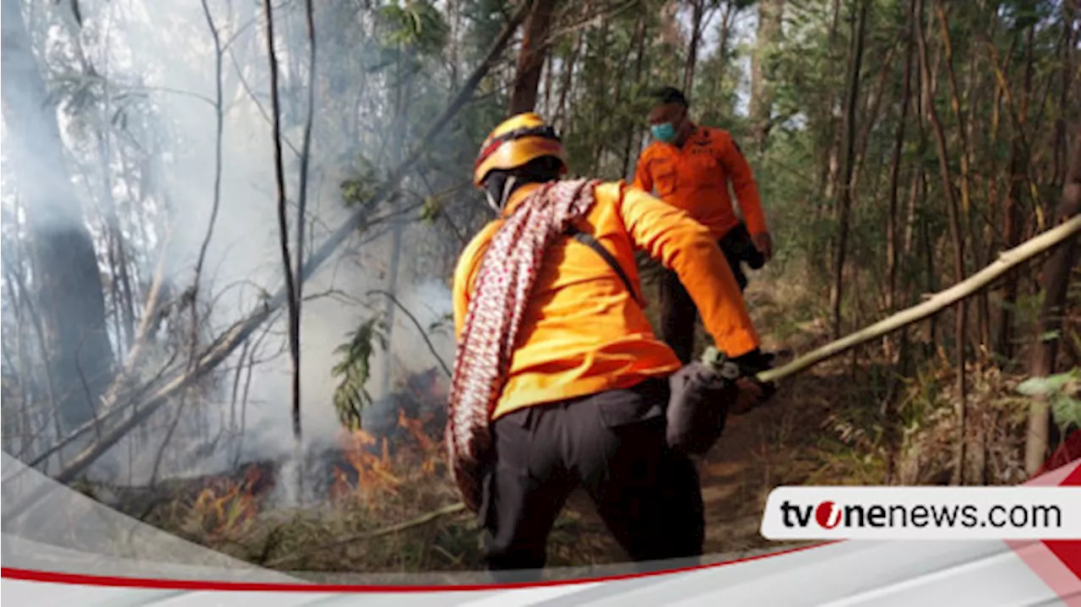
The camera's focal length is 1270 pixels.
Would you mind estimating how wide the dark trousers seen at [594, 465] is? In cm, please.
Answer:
48.0 centimetres
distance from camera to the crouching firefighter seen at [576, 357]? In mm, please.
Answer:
2869 millimetres
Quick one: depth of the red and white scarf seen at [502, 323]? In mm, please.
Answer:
2885 millimetres
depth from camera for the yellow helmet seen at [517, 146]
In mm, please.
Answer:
2907 millimetres
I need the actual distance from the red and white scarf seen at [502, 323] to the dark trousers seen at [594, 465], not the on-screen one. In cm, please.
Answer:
38.6 centimetres
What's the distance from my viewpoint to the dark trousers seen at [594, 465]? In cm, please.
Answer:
287.8 centimetres
